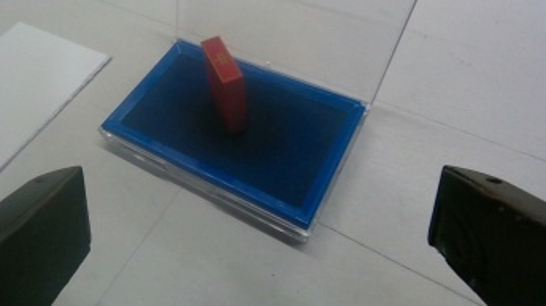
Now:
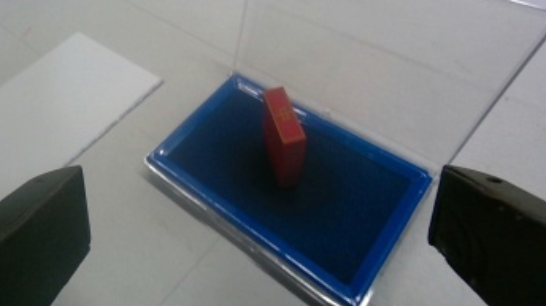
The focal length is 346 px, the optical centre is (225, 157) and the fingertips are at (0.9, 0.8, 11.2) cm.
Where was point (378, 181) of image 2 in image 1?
[318, 116]
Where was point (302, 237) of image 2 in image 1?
[255, 174]
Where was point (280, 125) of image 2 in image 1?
[219, 69]
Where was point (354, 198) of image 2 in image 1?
[298, 134]
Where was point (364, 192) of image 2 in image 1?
[306, 128]
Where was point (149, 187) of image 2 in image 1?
[109, 155]
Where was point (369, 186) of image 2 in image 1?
[310, 122]
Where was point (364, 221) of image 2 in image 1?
[308, 152]
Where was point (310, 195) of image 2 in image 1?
[259, 137]
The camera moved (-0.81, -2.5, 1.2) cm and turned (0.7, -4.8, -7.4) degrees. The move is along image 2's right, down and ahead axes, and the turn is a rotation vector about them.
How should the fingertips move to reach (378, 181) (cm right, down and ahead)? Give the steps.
Same point in image 1: (318, 116)
Lens distortion: small
Without the rotation = (318, 116) rotated by (-0.7, 4.8, 7.4) degrees = (354, 134)
Disparity in y = 134 - 181 = -47 px
Pixels from centre = 134 - 157 = -23 px
Depth = (focal length * move down - pixels from centre * move ahead) / disparity = (346 * (-2.5) - (-23) * 1.2) / (-47) = (-865 - (-27.6)) / (-47) = -837.4 / (-47) = 17.8 cm
Right of the camera = (x - centre x) * depth / focal length = (378 - 225) * 17.8 / 346 = 7.9 cm
Down from the camera = (y - centre y) * depth / focal length = (181 - 157) * 17.8 / 346 = 1.2 cm
Offset = (right, down, depth) - fingertips = (7.9, 1.2, 17.8) - (0.9, 0.8, 11.2) = (7.0, 0.4, 6.6) cm
Between the fingers? no
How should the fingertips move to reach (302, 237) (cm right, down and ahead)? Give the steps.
Same point in image 1: (255, 174)
Lens distortion: small
Without the rotation = (255, 174) rotated by (-0.7, 4.8, 7.4) degrees = (282, 184)
Disparity in y = 184 - 237 = -53 px
Pixels from centre = 184 - 157 = 27 px
Depth = (focal length * move down - pixels from centre * move ahead) / disparity = (346 * (-2.5) - 27 * 1.2) / (-53) = (-865 - 32.4) / (-53) = -897.4 / (-53) = 16.9 cm
Right of the camera = (x - centre x) * depth / focal length = (302 - 225) * 16.9 / 346 = 3.8 cm
Down from the camera = (y - centre y) * depth / focal length = (237 - 157) * 16.9 / 346 = 3.9 cm
Offset = (right, down, depth) - fingertips = (3.8, 3.9, 16.9) - (0.9, 0.8, 11.2) = (2.9, 3.1, 5.7) cm
Between the fingers? no
